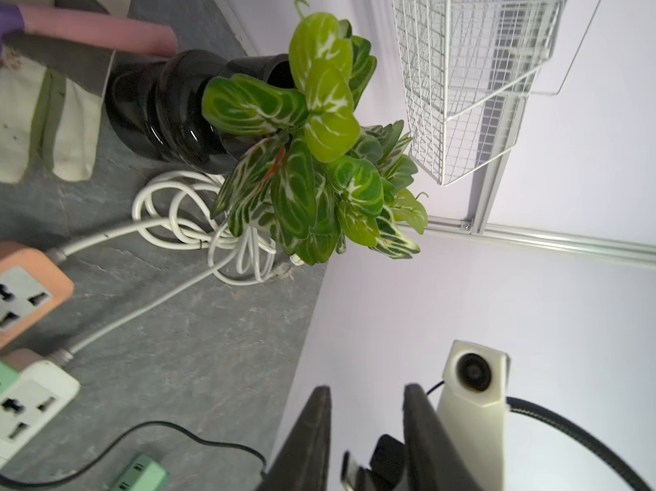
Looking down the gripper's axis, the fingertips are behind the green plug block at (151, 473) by 11.5 centimetres.
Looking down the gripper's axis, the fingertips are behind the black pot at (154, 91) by 21.7 centimetres.
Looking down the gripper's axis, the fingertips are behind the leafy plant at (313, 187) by 6.9 centimetres.
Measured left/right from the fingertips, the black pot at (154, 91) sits 18.6 centimetres left.
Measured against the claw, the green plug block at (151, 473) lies left.
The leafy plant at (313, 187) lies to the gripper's left.
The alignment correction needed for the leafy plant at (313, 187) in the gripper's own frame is 2.3 centimetres left and 5.0 centimetres up.
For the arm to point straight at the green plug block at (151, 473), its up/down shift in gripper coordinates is 28.9 centimetres down.
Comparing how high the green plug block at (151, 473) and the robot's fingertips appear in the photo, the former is lower.
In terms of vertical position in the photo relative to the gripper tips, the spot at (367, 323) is further up.
